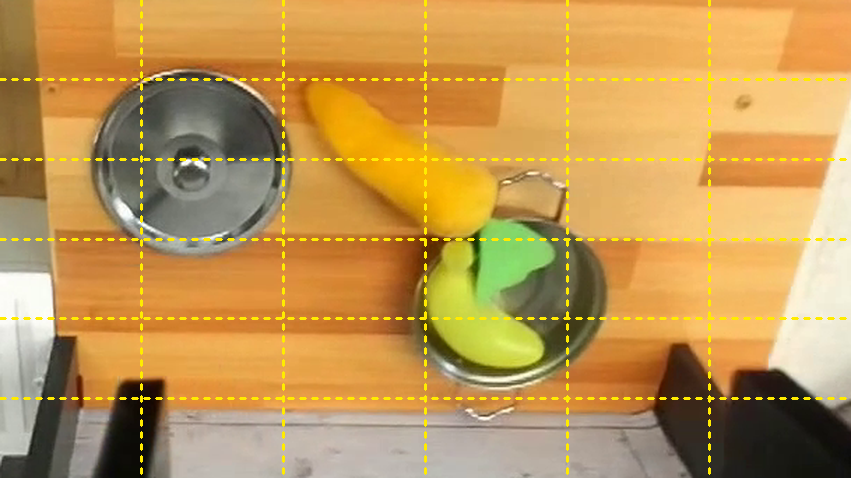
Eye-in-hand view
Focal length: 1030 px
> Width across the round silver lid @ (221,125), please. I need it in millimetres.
~96 mm
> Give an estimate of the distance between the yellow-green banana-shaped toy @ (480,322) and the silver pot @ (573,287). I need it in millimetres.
~54 mm
